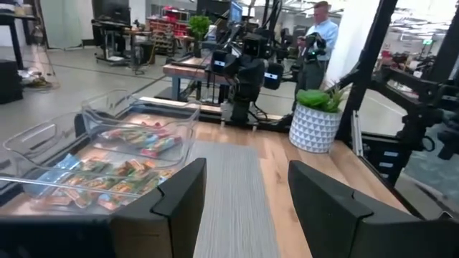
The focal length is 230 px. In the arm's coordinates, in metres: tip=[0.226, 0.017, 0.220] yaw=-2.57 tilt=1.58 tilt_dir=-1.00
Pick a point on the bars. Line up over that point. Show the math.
Bars: pixel (133, 167)
Where the gripper would land: below the picture
Offset right in the picture ≈ -0.187 m
Offset up in the picture ≈ 0.316 m
Picture right, in the arm's axes = (cos(yaw), sin(yaw)) = (cos(-2.57), sin(-2.57)) = (-0.841, -0.541)
Picture up, in the arm's axes = (-sin(yaw), cos(yaw)) = (0.541, -0.841)
Move = offset right × picture right + offset up × picture up = -0.187 × (-0.841, -0.541) + 0.316 × (0.541, -0.841) = (0.328, -0.165) m
Goal = tip + move = (0.226, 0.017) + (0.328, -0.165) = (0.554, -0.148) m
Distance to move = √(0.328² + (-0.165)²) = 0.367 m
Lined up before moving (within 0.02 m)? 0.367 ≥ 0.02, so no
